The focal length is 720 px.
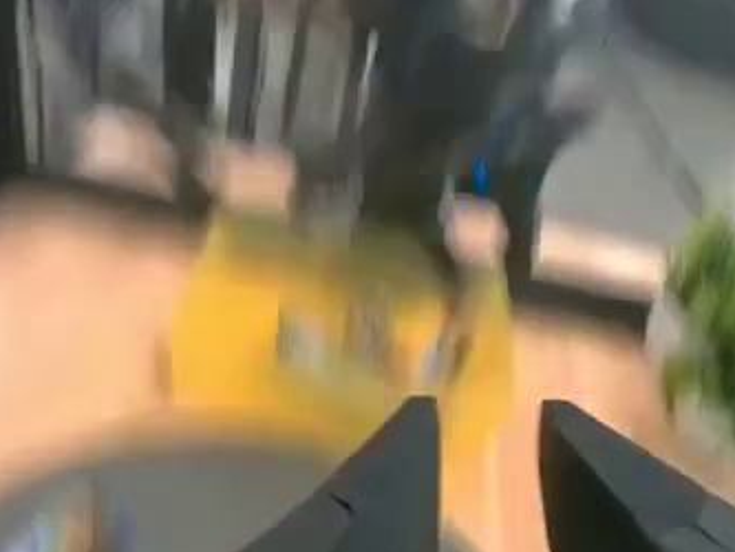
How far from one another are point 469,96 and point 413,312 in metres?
0.319

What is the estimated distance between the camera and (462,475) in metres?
0.516

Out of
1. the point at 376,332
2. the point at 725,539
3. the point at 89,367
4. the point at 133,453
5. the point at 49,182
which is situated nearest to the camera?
the point at 725,539

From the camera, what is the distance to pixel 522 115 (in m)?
0.386

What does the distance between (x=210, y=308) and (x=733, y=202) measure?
3786 mm

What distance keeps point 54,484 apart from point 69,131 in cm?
42.4

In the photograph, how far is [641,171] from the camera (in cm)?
381.1

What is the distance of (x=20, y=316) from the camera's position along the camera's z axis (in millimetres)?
582

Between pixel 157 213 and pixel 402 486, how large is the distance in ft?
2.266

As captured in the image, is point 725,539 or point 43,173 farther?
point 43,173

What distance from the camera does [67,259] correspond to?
2.167ft

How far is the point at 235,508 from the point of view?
17.97 inches

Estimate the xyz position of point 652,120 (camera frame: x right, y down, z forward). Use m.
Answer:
(1.921, -1.047, 4.694)

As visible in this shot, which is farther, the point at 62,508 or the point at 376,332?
the point at 376,332

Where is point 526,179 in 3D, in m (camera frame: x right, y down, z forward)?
(0.094, -0.056, 0.415)

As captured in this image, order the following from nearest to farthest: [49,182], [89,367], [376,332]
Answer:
[89,367], [376,332], [49,182]

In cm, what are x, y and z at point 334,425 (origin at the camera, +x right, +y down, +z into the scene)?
(-2.4, 11.1, 52.3)

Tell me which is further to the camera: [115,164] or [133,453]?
[115,164]

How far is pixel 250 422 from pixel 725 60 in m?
5.163

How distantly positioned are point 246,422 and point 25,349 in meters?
0.180

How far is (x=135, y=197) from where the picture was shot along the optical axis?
2.424 feet

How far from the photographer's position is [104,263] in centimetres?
66.4

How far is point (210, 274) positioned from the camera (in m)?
0.607
